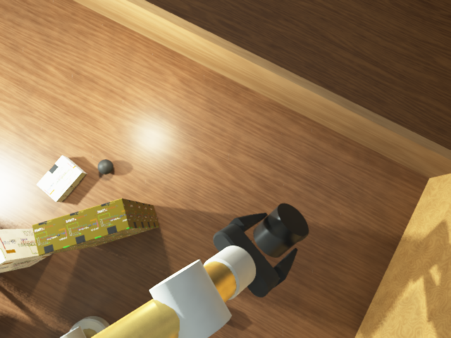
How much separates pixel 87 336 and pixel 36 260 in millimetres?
235

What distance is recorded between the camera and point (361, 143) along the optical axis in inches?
39.79

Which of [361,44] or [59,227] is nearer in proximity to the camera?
[59,227]

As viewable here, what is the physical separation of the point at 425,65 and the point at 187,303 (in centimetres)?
177.3

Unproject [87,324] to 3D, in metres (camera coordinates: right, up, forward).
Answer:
(-0.336, -0.377, 0.938)

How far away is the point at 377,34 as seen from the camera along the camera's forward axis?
1839 millimetres

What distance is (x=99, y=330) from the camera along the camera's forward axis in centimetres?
93.5

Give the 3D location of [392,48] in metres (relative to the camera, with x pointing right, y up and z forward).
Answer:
(0.792, 0.568, 1.827)

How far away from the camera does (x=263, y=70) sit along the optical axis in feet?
2.901

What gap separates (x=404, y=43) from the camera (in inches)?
72.03

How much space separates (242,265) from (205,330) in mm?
125

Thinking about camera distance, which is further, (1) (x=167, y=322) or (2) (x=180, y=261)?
(2) (x=180, y=261)

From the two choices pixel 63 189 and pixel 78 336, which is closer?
pixel 78 336

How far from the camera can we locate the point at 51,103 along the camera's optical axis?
1.056 m

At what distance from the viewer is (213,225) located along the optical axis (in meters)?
0.997

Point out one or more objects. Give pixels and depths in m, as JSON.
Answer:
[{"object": "mug", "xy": [280, 230], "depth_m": 0.718}]

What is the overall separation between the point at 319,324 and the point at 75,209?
689 mm

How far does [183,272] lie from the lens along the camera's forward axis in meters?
0.500
